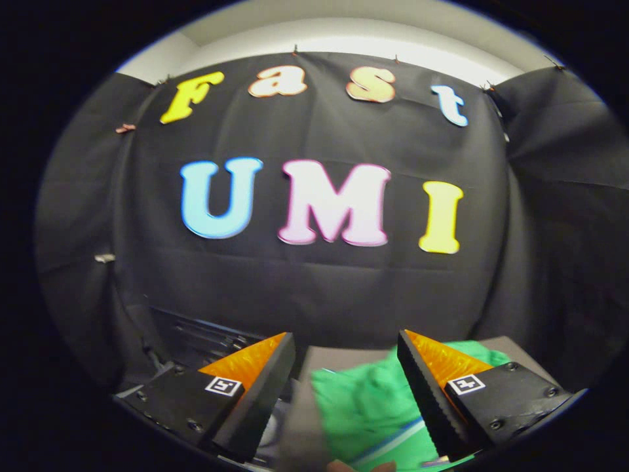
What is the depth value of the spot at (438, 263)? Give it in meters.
0.669 meters
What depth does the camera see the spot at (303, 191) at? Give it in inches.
26.9 inches
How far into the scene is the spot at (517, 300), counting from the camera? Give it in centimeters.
48.8 centimeters
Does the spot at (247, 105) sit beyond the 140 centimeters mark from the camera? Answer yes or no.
no
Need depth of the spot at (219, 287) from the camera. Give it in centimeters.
70.2 centimeters
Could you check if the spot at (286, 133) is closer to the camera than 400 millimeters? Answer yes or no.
no
